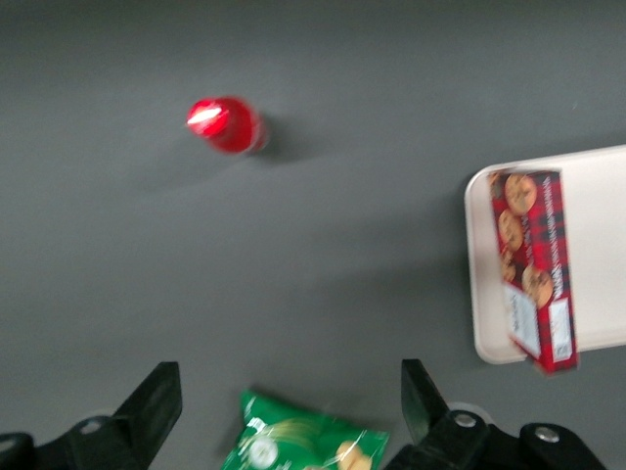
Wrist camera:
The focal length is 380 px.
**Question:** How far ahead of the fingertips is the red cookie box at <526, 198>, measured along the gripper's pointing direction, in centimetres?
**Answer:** About 25 centimetres, forward only.

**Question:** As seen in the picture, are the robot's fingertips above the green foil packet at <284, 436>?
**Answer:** Yes.

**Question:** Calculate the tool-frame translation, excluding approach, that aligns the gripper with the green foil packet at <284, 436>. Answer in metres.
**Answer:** The alignment correction needed for the green foil packet at <284, 436> in the tool frame is 0.03 metres left and 0.25 metres down.

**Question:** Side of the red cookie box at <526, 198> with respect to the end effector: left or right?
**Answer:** Pretty sure it's right.

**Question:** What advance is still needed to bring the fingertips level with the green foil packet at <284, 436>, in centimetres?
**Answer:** The green foil packet at <284, 436> is 29 centimetres ahead.

